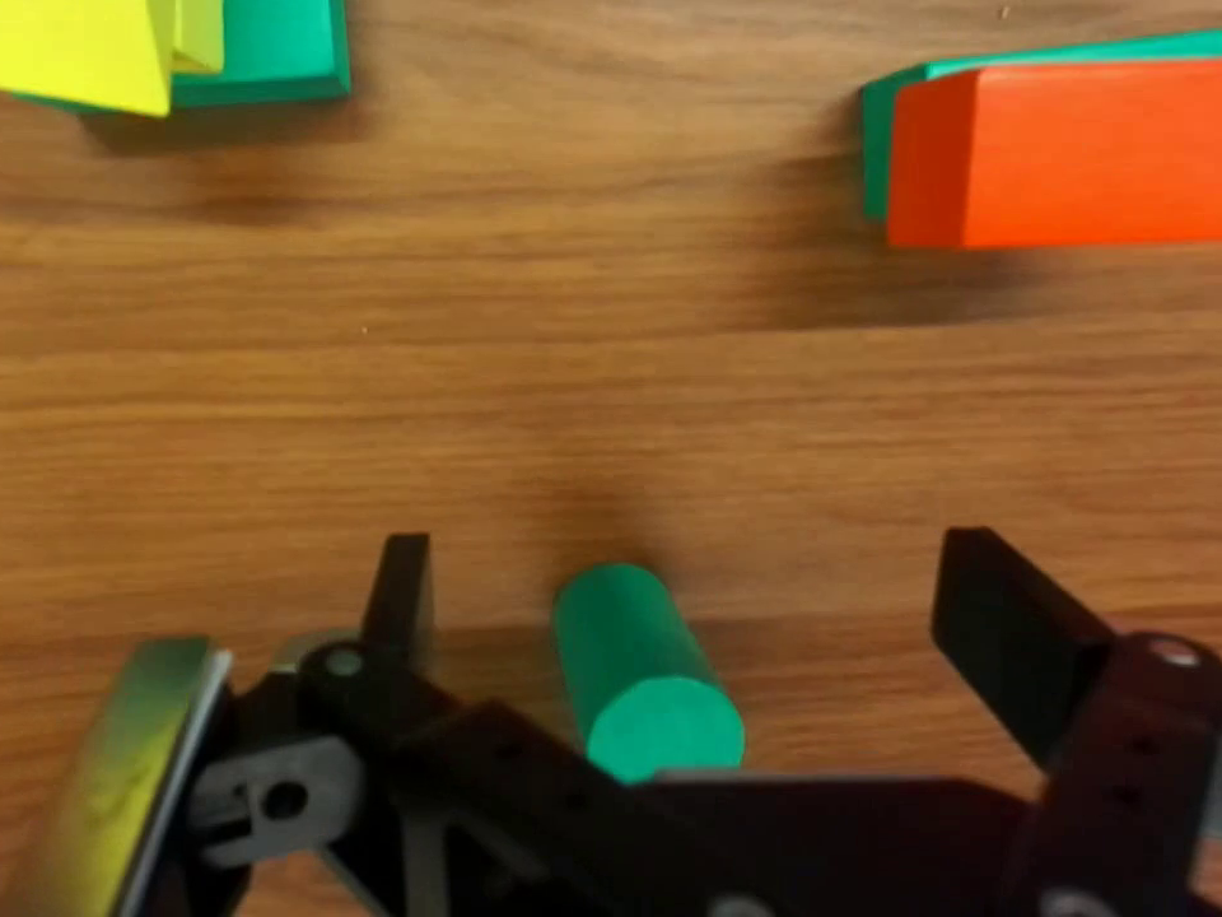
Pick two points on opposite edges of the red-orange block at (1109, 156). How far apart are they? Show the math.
Real size ≈ 2.9 cm
Edges: (1107, 62), (1112, 245)
Size in the image = √((1112 − 1107)² + (245 − 62)²) = 183 px
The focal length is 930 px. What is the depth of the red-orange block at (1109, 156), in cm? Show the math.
Distance = focal length × real size ÷ size in the image = 930 × 2.9 ÷ 183 = 14.7 cm
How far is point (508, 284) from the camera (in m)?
0.21
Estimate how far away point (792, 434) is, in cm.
22.0
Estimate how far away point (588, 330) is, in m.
0.21
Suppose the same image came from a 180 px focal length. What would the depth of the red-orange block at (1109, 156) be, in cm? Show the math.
Distance = focal length × real size ÷ size in the image = 180 × 2.9 ÷ 183 = 2.9 cm
